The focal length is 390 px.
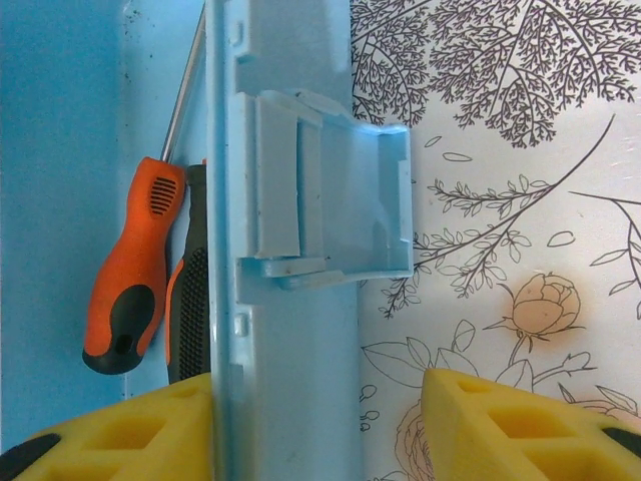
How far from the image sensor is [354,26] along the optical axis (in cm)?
14.3

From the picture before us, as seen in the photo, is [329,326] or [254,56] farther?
[329,326]

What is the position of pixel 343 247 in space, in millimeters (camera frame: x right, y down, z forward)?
(5, 2, 106)

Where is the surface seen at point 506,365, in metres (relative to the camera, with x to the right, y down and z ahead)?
(0.055, 0.038, 0.117)

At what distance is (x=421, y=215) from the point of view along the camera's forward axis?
13.1cm

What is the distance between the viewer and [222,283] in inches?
2.98

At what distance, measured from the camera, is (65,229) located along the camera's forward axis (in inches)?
6.94

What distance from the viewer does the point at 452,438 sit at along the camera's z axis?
0.244ft

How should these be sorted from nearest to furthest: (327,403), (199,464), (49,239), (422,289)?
(199,464)
(327,403)
(422,289)
(49,239)

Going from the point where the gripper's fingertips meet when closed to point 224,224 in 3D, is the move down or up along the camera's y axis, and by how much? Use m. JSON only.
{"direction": "up", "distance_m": 0.039}

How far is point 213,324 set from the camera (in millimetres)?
76

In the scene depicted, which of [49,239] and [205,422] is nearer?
[205,422]

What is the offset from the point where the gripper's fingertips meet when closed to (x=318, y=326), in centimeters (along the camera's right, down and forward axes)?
(-0.2, -1.3, 1.1)

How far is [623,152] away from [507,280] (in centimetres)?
4.5

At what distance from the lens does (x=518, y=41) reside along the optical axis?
0.116m

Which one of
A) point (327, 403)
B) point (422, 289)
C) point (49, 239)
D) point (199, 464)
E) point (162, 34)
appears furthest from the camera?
point (162, 34)

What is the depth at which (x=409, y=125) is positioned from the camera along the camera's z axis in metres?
0.133

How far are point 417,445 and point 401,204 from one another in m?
0.081

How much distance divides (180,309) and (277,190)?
0.087 m

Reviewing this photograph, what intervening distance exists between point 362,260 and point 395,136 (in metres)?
0.043

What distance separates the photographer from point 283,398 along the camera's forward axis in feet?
0.281

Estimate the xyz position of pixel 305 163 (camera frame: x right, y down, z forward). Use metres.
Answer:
(-0.004, -0.017, 0.085)

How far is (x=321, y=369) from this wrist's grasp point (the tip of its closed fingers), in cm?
1.1

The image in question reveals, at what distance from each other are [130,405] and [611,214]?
0.124 metres

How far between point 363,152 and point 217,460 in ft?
0.288

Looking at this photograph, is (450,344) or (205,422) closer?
(205,422)

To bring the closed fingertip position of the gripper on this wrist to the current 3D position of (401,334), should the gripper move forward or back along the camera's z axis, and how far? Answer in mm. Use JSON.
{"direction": "forward", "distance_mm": 41}
